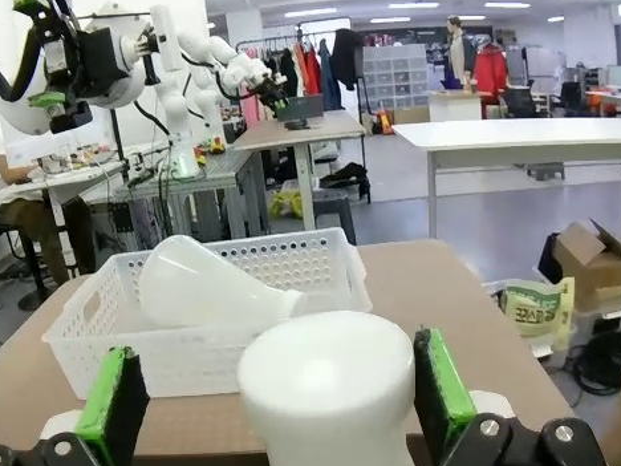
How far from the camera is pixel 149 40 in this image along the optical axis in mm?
454

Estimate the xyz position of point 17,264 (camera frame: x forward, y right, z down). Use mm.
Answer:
(3378, -2360, 255)

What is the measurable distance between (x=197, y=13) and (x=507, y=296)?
339.7 cm

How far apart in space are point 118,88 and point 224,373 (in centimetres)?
33.2

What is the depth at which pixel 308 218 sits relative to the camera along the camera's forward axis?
220.6cm

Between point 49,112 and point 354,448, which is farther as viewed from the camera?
point 49,112

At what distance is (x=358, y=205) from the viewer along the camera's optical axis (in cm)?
393.9

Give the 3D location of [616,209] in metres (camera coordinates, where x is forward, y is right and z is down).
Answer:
(3.165, 2.355, -0.188)

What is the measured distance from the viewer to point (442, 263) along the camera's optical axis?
609 millimetres

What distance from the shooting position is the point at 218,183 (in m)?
2.117

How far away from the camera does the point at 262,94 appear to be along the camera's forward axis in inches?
91.89

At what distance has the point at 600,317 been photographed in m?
1.658

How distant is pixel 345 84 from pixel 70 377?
377.6 centimetres

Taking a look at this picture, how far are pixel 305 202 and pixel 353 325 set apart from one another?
6.873 feet

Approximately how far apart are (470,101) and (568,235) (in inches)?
137.03

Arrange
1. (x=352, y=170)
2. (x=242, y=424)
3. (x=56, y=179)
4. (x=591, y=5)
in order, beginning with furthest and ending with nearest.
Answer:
(x=591, y=5) → (x=352, y=170) → (x=56, y=179) → (x=242, y=424)

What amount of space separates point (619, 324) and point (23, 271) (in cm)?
387.4

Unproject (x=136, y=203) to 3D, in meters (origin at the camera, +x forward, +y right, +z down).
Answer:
(2.214, -0.841, -0.144)

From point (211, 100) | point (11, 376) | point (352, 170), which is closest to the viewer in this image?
point (11, 376)

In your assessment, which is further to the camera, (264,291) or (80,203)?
(80,203)

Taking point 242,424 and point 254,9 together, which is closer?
point 242,424

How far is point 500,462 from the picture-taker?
0.086 metres

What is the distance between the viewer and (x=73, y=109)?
399 mm
